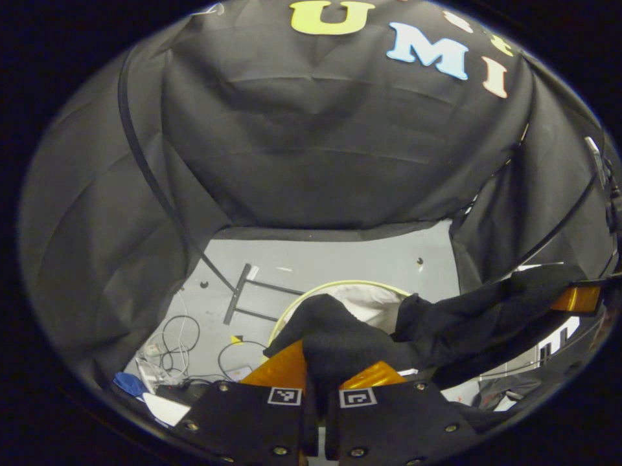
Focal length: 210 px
**i need the depth for the spot at <178, 345>
Say it as you would aloud.**
sixty-three centimetres

**What distance is the grey floor at <331, 265> from the camera at? Say it as you would aloud.**
eighty-six centimetres

**quick q: the spot at <267, 232> farther from cam than the spot at <236, 117>? Answer yes or no.**
yes

**What distance separates the spot at <155, 284> from the camera? Say it as you would aloud.**
seventy-two centimetres

